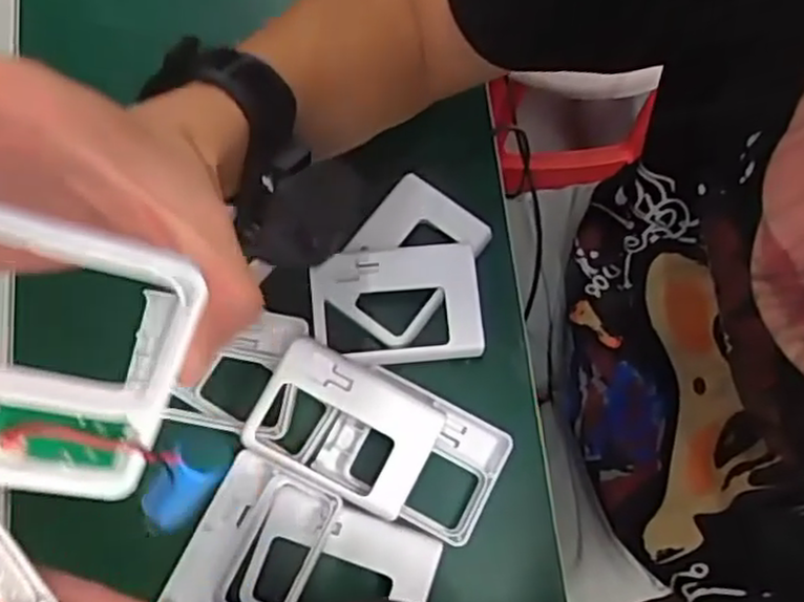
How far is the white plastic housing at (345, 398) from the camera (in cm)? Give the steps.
Edge pixels: (267, 385), (423, 467)
Actual span ≈ 9.4 cm
Apparent span = √((423 − 267)² + (467 − 385)²) = 176 px
Focal length ≈ 740 px
Distance = focal length × actual span / apparent span = 740 × 9.4 / 176 = 39.5 cm
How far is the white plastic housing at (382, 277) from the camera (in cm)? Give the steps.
Edge pixels: (311, 303), (480, 303)
Actual span ≈ 9.5 cm
Apparent span = 480 − 311 = 169 px
Distance = focal length × actual span / apparent span = 740 × 9.5 / 169 = 41.6 cm
